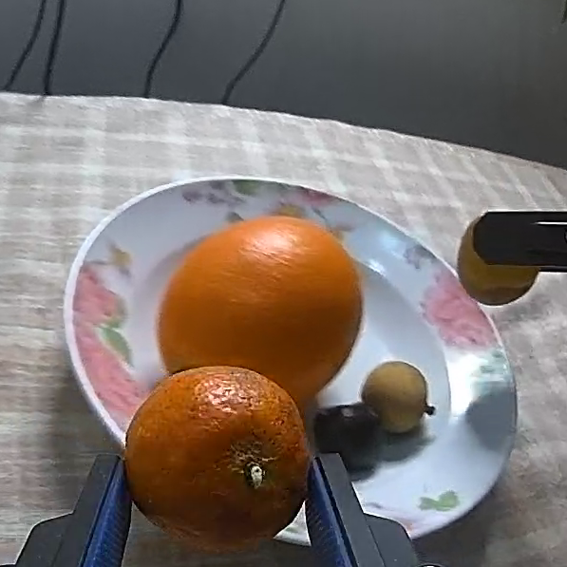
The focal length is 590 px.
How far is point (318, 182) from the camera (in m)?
0.349
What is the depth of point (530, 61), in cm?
52.9
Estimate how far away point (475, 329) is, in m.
0.241
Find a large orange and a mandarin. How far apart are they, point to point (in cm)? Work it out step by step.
Large orange: at (261, 308), depth ≈ 17.5 cm
Mandarin: at (218, 457), depth ≈ 10.5 cm
Gap in the image plane ≈ 3.1 cm
Depth gap = 17.5 - 10.5 = 7.0 cm
Total distance = sqrt(gap in the image plane^2 + depth gap^2) = sqrt(3.1^2 + 7.0^2) = 7.7 cm
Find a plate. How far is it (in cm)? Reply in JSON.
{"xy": [459, 450], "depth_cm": 20.1}
